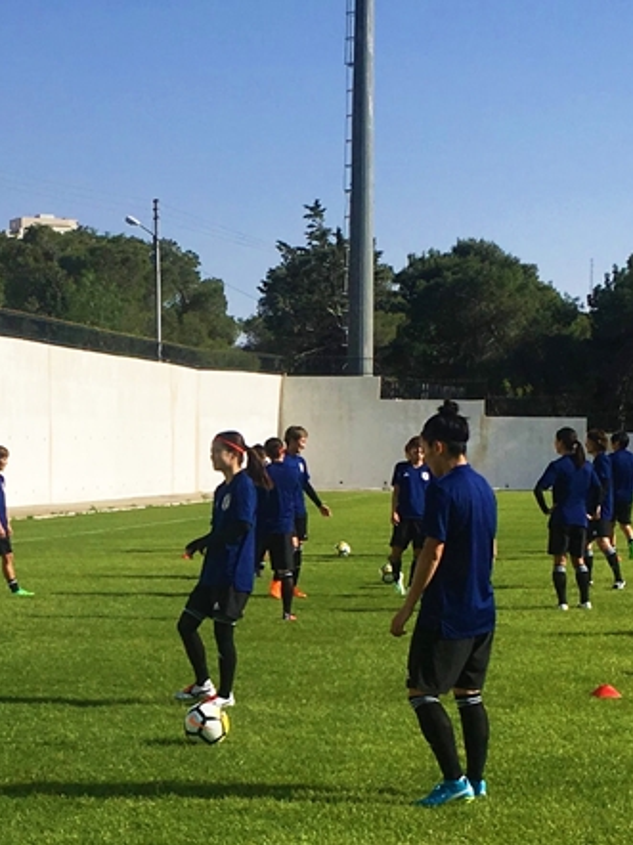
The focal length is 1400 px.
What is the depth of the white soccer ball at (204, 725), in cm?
882.8
